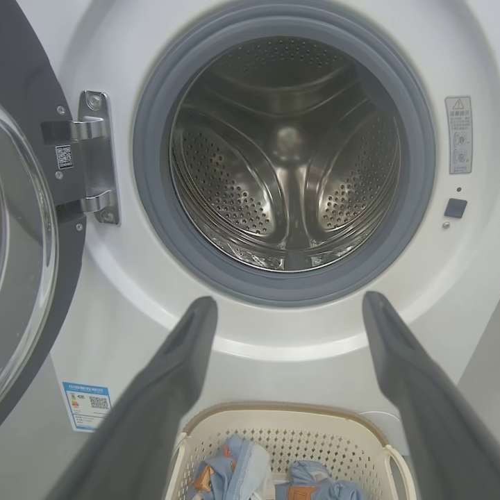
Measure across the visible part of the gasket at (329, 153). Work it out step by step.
Physical size ~ 33.0 cm
Edges: (132, 153), (436, 153)
Size in pixels = 436 - 132 = 304 px
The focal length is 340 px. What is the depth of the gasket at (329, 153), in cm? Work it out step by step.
Depth = focal length * physical size / size in pixels = 340 * 33.0 / 304 = 36.9 cm
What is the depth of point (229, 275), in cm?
44.6
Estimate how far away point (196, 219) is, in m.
0.417
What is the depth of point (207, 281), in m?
0.443
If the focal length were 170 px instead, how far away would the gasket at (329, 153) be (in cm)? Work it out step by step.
Depth = focal length * physical size / size in pixels = 170 * 33.0 / 304 = 18.5 cm
